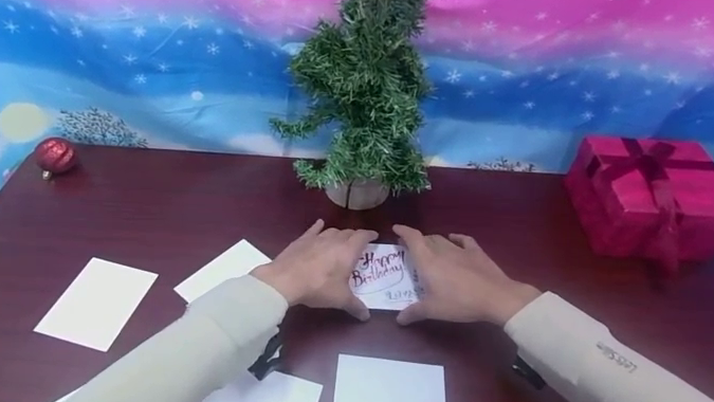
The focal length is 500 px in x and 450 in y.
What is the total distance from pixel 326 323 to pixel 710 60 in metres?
0.575

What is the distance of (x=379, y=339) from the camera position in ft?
1.842

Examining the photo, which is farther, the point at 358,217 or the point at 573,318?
the point at 358,217

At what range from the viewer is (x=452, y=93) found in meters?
0.684

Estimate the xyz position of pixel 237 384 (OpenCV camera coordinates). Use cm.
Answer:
(-12.1, 20.5, 50.7)

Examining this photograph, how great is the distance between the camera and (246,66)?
65.8 centimetres

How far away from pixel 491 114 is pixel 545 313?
36.3cm

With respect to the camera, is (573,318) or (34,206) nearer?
(573,318)

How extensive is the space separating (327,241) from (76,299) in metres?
0.296

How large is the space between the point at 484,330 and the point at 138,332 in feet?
1.253

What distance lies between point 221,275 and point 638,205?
501 mm

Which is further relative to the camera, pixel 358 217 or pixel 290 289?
pixel 358 217

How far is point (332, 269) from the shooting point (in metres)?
0.501

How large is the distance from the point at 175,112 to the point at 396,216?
0.351m

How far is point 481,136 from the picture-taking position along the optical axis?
0.748m

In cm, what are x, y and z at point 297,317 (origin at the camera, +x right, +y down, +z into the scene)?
(-6.8, 14.5, 56.7)

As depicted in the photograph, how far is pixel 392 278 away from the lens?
0.591 metres

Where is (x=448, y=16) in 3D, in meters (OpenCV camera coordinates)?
(0.107, -0.242, 0.580)

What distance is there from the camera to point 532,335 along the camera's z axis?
45.3 cm

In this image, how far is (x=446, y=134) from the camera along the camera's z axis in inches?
29.44

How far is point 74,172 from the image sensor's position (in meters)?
0.700
